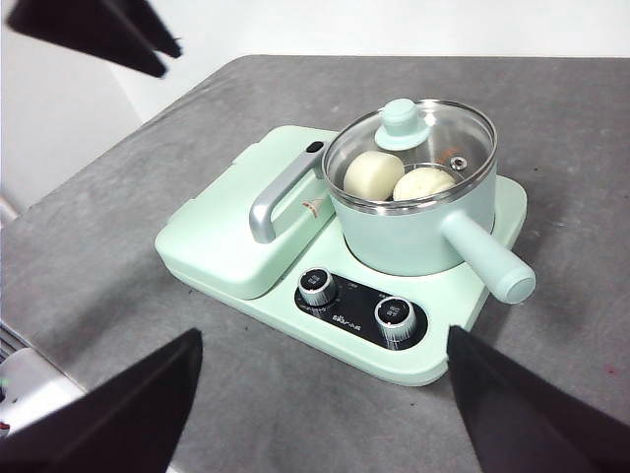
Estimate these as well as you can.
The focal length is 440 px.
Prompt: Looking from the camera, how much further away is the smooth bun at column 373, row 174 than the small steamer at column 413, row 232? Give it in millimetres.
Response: 58 mm

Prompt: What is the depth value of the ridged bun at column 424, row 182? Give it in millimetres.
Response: 402 mm

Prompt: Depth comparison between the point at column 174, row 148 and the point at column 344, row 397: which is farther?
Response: the point at column 174, row 148

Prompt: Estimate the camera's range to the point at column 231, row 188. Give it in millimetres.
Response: 540 mm

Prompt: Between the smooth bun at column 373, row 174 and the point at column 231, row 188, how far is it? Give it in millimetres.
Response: 194 mm

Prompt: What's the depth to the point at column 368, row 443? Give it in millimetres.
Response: 372 mm

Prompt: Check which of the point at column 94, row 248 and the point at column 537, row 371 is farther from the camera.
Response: the point at column 94, row 248

